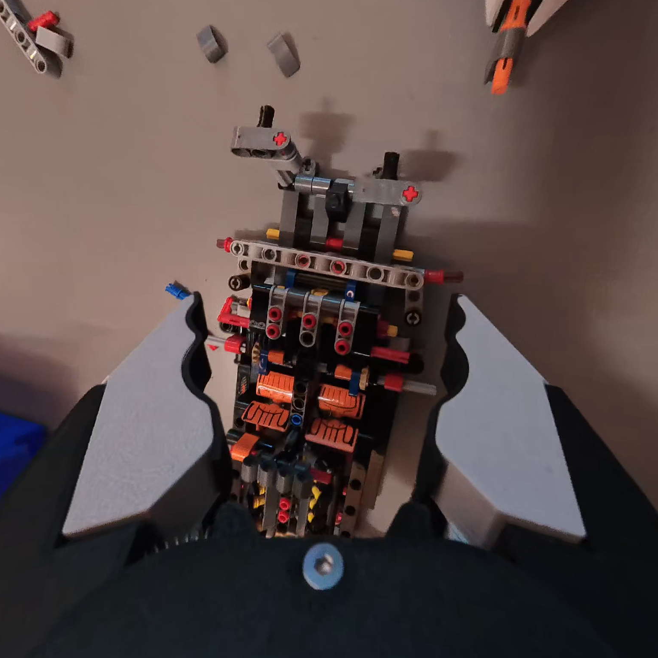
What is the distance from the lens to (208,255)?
0.187m

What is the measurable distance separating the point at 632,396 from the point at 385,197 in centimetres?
15.1

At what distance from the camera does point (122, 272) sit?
0.200 m

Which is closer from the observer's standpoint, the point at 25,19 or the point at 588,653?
the point at 588,653

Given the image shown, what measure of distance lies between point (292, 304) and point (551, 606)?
123 millimetres

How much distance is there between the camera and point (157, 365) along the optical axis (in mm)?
92

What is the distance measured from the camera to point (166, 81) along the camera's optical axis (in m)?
0.169

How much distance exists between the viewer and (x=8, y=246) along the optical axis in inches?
8.31

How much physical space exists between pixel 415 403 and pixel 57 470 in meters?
0.155

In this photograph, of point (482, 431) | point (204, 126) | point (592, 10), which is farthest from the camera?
point (204, 126)

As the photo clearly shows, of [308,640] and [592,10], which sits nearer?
[308,640]

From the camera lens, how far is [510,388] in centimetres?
8.5

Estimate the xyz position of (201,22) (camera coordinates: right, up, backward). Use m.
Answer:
(-0.060, 0.143, -0.159)

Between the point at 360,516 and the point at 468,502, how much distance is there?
166 millimetres

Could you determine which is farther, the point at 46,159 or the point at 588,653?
the point at 46,159

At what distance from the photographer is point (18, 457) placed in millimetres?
206

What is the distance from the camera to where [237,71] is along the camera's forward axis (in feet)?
0.530

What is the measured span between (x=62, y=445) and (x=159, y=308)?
143 millimetres

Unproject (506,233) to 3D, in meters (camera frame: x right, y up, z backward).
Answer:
(0.080, 0.043, -0.156)

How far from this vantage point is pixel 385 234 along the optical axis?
0.152 m

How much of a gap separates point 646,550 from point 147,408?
9.7 centimetres

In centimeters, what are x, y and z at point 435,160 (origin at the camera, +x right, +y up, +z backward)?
(4.8, 7.6, -15.5)

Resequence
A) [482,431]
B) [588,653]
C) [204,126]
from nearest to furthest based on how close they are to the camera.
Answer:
[588,653]
[482,431]
[204,126]
